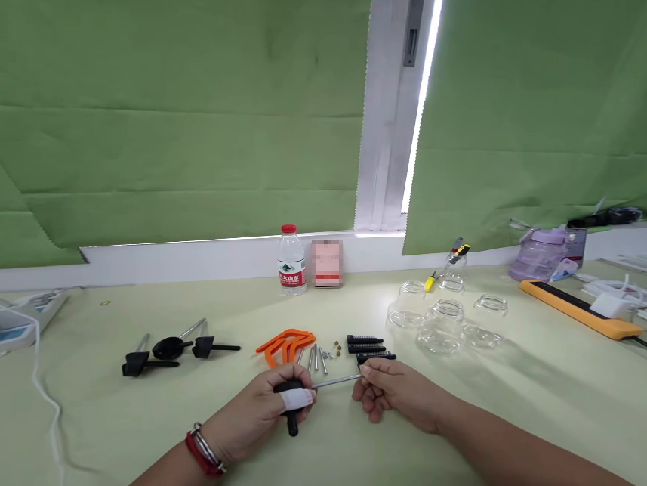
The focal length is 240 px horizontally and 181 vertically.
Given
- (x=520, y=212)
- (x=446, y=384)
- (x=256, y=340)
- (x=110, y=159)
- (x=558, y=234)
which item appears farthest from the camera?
(x=520, y=212)

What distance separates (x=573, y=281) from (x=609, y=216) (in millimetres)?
396

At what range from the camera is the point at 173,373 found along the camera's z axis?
37.0cm

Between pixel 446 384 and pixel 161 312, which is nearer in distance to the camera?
pixel 446 384

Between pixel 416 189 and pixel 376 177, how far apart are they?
118mm

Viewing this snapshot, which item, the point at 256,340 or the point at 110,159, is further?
the point at 110,159

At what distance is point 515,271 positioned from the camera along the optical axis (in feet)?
2.189

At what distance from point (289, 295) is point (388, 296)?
0.243 metres

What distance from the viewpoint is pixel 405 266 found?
711 mm

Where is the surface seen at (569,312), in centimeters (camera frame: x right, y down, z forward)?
(53.2, 20.0, 49.1)

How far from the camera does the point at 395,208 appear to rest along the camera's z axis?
0.718 m

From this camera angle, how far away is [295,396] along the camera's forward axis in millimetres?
256

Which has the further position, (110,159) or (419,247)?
(419,247)

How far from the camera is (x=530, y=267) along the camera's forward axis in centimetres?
63.9

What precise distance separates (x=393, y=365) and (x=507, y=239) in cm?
67.0

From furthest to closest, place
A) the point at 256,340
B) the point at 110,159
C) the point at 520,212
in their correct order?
the point at 520,212
the point at 110,159
the point at 256,340

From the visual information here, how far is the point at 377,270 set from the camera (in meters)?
0.707

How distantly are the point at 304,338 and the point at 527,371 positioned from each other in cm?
36.3

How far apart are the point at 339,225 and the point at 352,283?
0.708 feet

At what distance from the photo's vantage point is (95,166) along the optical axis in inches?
20.62

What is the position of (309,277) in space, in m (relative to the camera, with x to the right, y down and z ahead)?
(-0.034, 0.119, 0.622)

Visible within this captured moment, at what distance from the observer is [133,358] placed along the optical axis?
0.366 metres

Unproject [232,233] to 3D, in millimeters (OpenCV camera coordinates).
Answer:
(-229, -33, 625)
